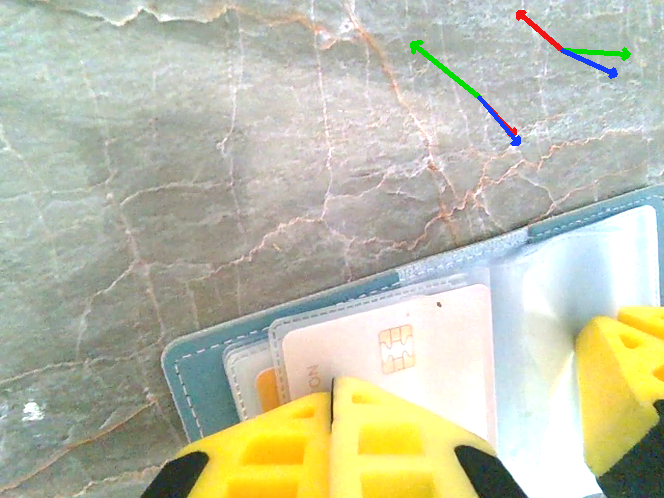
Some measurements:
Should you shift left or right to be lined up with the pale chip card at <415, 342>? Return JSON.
{"result": "right"}
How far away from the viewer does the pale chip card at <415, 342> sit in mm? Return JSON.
{"result_mm": 102}
